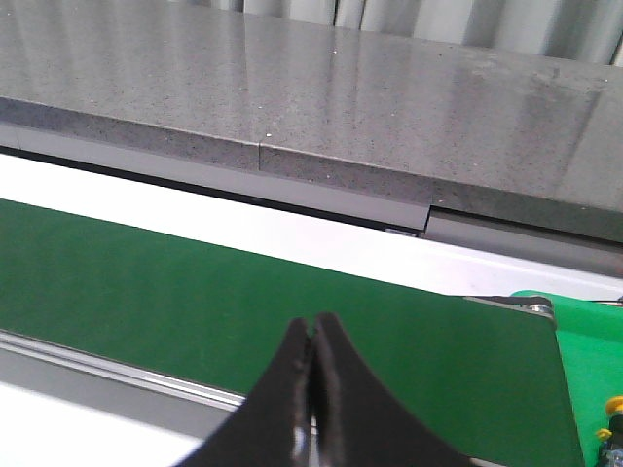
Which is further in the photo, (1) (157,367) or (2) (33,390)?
(2) (33,390)

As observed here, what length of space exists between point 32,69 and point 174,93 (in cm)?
22.4

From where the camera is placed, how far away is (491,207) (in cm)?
55.4

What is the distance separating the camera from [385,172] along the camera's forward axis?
563 mm

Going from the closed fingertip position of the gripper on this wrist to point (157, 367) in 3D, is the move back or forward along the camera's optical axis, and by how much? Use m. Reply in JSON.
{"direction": "forward", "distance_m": 0.231}

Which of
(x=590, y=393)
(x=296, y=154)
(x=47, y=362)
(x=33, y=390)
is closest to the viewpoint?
(x=47, y=362)

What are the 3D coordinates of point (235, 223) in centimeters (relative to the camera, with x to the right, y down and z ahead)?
(-9.4, 0.1, 61.3)

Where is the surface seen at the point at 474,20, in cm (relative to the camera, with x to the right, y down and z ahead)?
(35.7, -43.3, 103.9)

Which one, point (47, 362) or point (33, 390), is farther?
point (33, 390)

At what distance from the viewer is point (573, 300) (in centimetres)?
49.3

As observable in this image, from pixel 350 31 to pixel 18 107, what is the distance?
69.3 cm

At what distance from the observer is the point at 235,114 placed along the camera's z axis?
2.138ft

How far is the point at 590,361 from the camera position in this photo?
0.466 m

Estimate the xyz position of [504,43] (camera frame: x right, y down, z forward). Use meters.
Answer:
(0.434, -0.396, 1.069)

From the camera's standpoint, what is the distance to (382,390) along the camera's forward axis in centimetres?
8.0

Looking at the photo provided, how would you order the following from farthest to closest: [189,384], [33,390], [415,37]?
[415,37]
[33,390]
[189,384]

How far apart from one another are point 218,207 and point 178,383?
1.065 ft

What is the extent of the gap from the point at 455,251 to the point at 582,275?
0.148 meters

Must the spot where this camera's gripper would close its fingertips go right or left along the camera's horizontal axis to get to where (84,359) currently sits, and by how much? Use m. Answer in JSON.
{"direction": "left", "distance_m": 0.166}

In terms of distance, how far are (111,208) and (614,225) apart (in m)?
0.592

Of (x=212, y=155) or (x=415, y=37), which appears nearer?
(x=212, y=155)

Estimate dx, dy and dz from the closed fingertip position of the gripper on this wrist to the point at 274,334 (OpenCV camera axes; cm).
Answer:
(-2.9, 5.7, 26.3)

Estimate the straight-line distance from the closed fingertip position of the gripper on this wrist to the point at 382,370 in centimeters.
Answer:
26.1

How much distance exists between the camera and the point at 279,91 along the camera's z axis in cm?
73.2

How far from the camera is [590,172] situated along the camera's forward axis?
592 millimetres

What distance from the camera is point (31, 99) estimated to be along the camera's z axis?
63.4cm

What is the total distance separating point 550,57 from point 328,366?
1122 mm
